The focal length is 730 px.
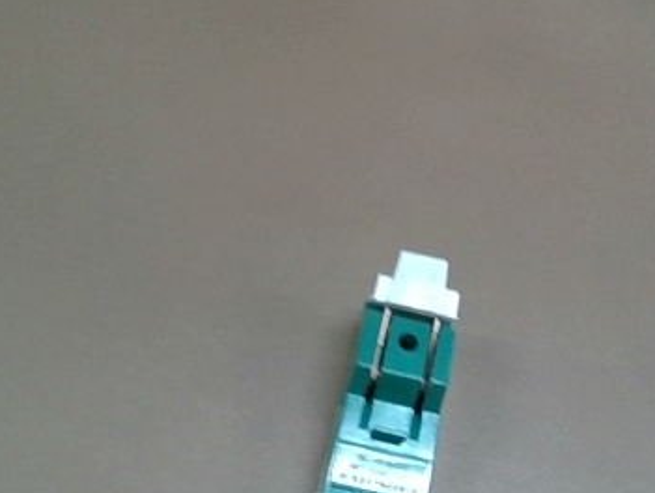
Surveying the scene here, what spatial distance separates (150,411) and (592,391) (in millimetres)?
211

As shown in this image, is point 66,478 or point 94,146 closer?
point 66,478

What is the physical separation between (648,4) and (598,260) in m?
0.236

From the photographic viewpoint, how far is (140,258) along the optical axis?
36.5cm

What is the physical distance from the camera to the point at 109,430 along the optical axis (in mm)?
316

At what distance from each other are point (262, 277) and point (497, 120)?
180mm

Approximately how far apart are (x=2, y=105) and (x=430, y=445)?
29.3 cm

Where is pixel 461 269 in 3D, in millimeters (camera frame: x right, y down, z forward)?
(71, 13, 379)

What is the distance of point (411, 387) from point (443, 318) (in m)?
0.034

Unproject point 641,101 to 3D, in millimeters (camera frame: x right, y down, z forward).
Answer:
(204, -94, 463)

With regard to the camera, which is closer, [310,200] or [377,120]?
[310,200]

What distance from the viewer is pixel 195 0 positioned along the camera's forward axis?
0.470 m

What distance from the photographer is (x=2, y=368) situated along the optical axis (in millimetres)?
328

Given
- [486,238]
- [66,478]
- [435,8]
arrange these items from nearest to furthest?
[66,478] → [486,238] → [435,8]

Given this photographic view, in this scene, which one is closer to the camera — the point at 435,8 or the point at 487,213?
the point at 487,213

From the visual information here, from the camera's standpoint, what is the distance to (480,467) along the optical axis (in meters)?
0.320

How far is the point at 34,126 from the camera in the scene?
1.325ft

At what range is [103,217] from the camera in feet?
1.236

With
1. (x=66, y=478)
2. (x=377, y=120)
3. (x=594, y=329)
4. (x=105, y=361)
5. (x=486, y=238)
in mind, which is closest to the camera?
(x=66, y=478)

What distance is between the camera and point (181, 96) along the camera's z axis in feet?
1.398

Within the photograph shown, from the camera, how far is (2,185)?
0.381 metres

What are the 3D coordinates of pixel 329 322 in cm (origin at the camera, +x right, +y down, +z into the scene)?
(0.1, 3.7, 35.5)

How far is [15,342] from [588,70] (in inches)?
14.89
